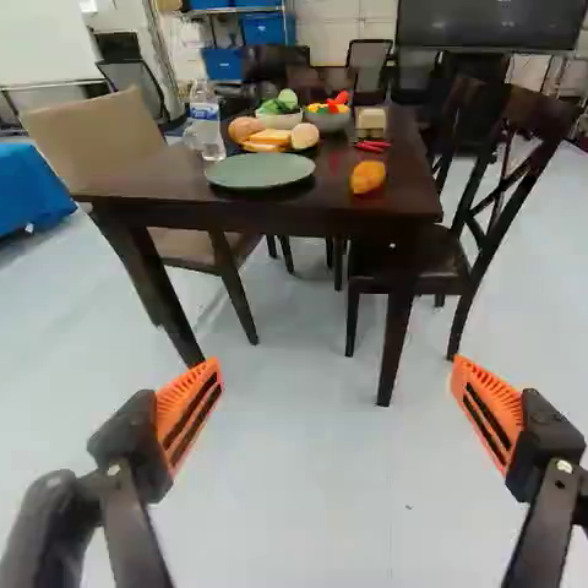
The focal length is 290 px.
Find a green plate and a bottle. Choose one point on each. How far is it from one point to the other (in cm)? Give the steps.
Green plate: at (249, 170), depth ≈ 68.5 cm
Bottle: at (203, 129), depth ≈ 69.4 cm
Offset across the image ≈ 15.6 cm
Depth offset = 69.4 - 68.5 = 0.9 cm
Straight-line distance = √(offset across the image² + depth offset²) = √(15.6² + 0.9²) = 15.6 cm
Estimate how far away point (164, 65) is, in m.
3.47
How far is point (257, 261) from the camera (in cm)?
168.7
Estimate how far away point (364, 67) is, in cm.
280.6
